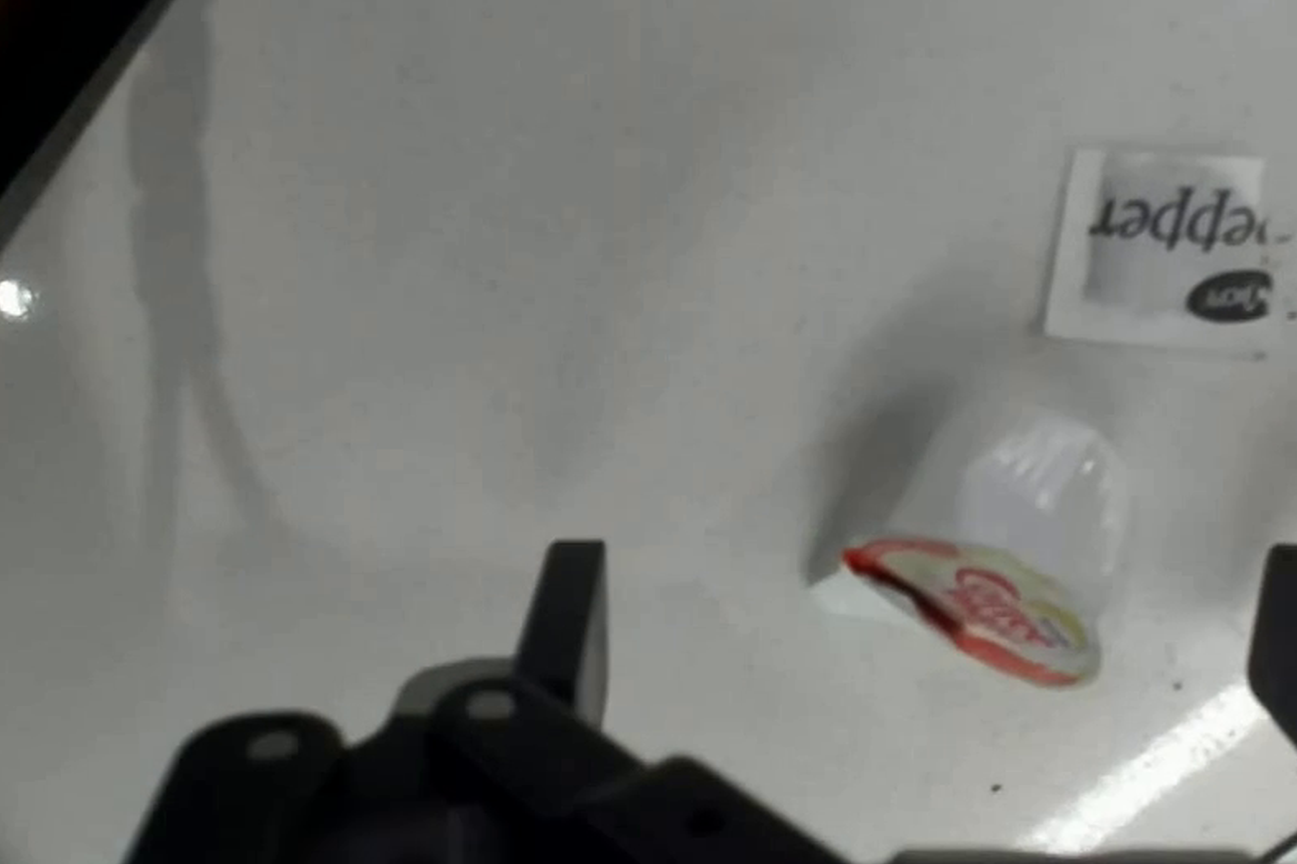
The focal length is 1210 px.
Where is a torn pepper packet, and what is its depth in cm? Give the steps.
Location: (1162, 252)
Opposite edges: (1053, 244), (1267, 252)
Span in the image = sqrt((1267 - 1053)^2 + (252 - 244)^2) = 214 px
Actual span: about 2.8 cm
Depth = focal length * actual span / span in the image = 1210 * 2.8 / 214 = 15.8 cm
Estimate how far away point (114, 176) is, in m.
0.186
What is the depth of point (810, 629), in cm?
18.6
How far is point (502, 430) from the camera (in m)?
0.186
